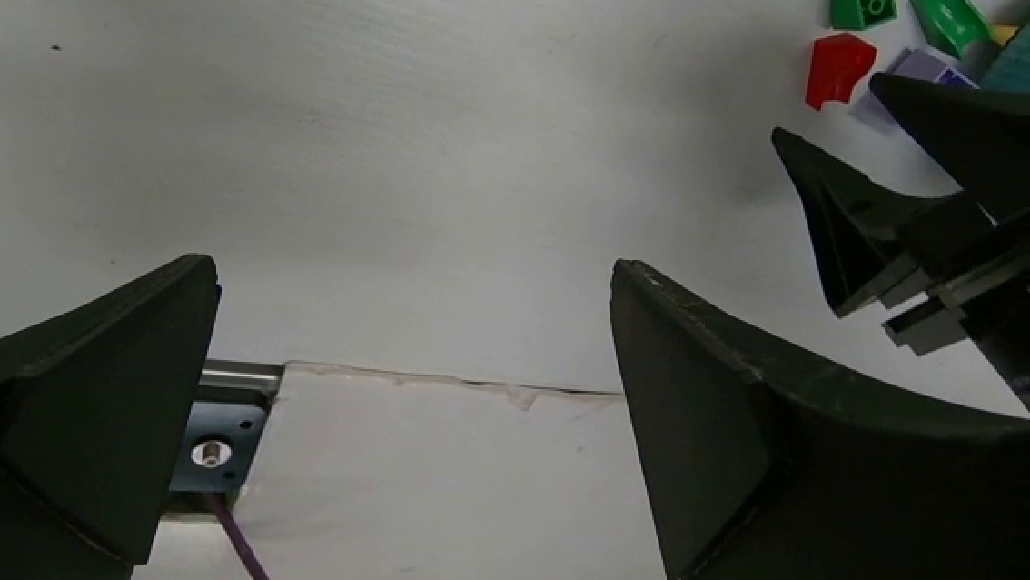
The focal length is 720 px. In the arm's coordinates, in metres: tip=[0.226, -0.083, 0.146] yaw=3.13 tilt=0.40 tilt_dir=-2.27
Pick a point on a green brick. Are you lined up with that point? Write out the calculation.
Green brick: pixel (861, 4)
Spot straight below the gripper: (327, 39)
Offset right in the image ≈ 0.216 m
Offset up in the image ≈ 0.001 m
Image right, in the arm's axes = (cos(yaw), sin(yaw)) = (cos(3.13), sin(3.13)) = (-1.000, 0.012)
Image up, in the arm's axes = (-sin(yaw), cos(yaw)) = (-0.012, -1.000)
Move = offset right × image right + offset up × image up = 0.216 × (-1.000, 0.012) + 0.001 × (-0.012, -1.000) = (-0.216, 0.002) m
Goal = tip + move = (0.226, -0.083) + (-0.216, 0.002) = (0.010, -0.081) m
Length of the move = √((-0.216)² + 0.002²) = 0.216 m
Lined up (within 0.02 m)? 0.216 ≥ 0.02, so no
